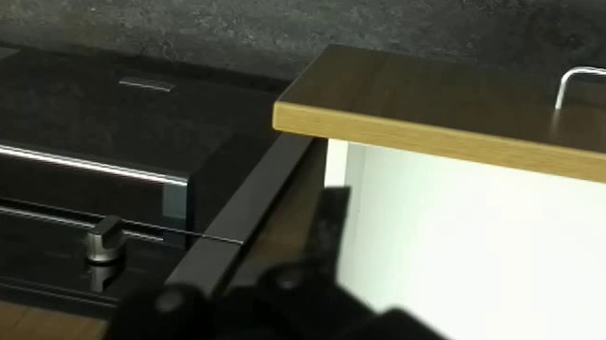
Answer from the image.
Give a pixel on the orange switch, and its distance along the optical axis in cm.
The camera can't see the orange switch from here.
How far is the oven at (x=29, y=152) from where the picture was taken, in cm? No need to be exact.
About 82 cm.
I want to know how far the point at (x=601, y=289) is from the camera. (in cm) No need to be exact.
About 55 cm.
